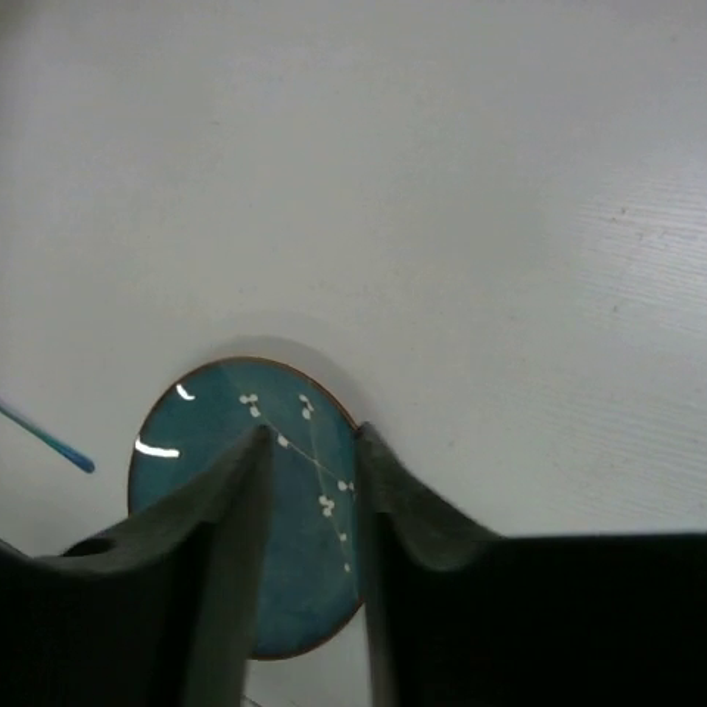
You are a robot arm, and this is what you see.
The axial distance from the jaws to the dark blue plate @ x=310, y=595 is 0.051 m.
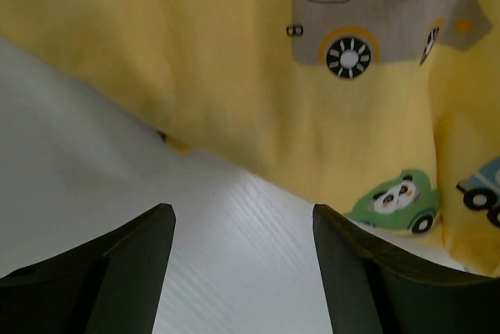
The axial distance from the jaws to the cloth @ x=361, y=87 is 0.040 m.
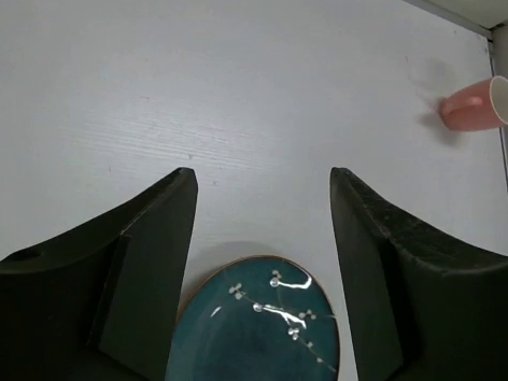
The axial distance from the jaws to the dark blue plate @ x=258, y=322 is 0.044 m.
